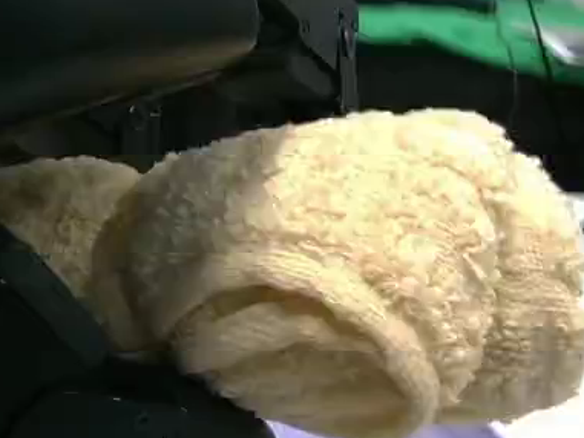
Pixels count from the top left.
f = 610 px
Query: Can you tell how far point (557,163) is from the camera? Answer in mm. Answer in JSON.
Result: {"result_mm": 771}
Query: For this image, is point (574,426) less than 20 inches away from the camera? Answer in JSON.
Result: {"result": true}
